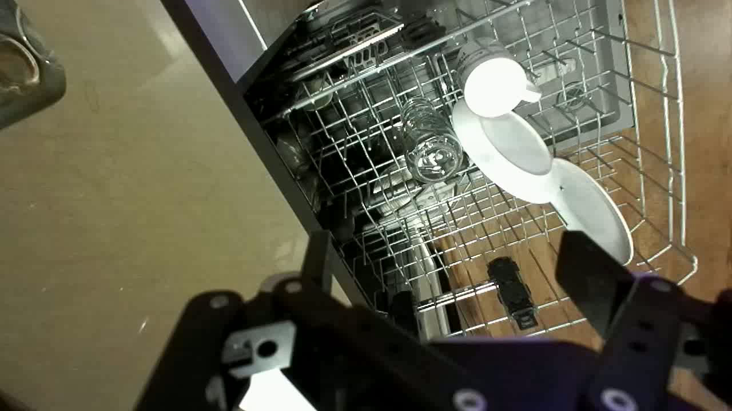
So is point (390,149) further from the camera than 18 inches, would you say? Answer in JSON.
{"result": true}

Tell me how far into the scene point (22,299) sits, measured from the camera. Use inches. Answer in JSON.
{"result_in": 18.2}

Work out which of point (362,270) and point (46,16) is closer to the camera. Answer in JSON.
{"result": "point (46,16)"}

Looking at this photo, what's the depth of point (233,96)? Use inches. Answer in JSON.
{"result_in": 14.4}

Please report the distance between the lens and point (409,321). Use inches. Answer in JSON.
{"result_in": 33.0}

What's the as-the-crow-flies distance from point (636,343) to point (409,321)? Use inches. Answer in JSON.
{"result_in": 30.7}

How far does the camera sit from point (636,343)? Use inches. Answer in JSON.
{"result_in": 3.4}

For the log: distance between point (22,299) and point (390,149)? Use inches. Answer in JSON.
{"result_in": 20.4}

